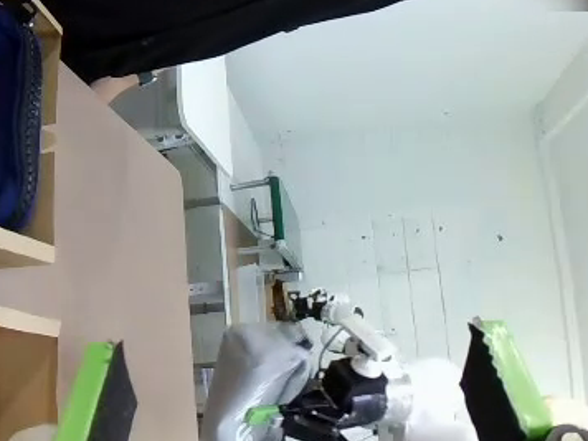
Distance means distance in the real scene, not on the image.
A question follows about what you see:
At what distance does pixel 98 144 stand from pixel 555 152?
3.32 metres

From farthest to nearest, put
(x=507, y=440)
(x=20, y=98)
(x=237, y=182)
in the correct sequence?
1. (x=237, y=182)
2. (x=20, y=98)
3. (x=507, y=440)

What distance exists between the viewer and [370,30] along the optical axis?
298.4 centimetres

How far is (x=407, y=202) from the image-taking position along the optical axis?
3.59 meters

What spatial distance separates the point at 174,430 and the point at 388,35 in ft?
8.28

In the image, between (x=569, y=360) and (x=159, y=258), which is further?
(x=569, y=360)

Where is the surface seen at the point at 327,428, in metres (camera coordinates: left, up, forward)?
(-0.042, -0.250, 0.692)

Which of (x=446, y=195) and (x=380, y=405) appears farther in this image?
(x=446, y=195)

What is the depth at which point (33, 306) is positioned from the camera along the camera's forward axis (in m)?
0.61

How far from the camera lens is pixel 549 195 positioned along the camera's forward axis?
138.40 inches

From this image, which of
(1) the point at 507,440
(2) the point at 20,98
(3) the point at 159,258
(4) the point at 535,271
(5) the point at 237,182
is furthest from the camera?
(4) the point at 535,271

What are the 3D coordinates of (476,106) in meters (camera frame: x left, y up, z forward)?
(-1.167, 0.716, 3.655)

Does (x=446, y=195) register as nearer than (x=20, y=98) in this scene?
No

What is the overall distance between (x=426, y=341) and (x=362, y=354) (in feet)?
9.04

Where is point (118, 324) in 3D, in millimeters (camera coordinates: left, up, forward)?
(254, -153, 835)

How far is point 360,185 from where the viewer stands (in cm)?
366.0

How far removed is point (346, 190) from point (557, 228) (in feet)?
4.40

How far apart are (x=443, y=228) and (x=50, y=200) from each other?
10.545ft

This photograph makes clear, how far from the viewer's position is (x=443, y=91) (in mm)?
3519

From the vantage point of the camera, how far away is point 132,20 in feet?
2.34

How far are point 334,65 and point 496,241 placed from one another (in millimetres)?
1420

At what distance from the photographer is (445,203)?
3.57 meters

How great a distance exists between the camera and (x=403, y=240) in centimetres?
353.2
